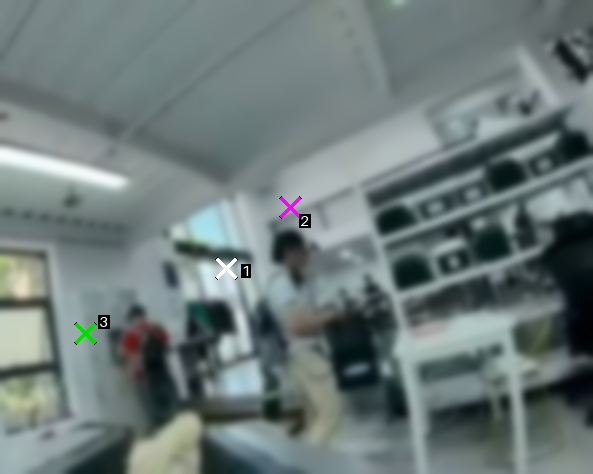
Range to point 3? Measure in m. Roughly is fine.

2.7 m

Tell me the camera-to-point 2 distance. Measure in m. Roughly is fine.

7.2 m

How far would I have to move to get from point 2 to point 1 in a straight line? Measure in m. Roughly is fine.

2.0 m

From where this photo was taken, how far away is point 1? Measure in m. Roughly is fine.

6.1 m

